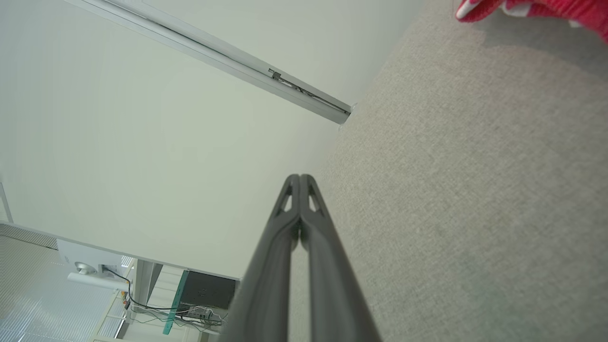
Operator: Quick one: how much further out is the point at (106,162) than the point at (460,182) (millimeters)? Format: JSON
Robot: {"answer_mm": 601}
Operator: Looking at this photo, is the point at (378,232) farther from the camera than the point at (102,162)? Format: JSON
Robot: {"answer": false}
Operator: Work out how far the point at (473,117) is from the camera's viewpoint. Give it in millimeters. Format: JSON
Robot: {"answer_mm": 171}
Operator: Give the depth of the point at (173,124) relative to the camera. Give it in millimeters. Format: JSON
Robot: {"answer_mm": 702}
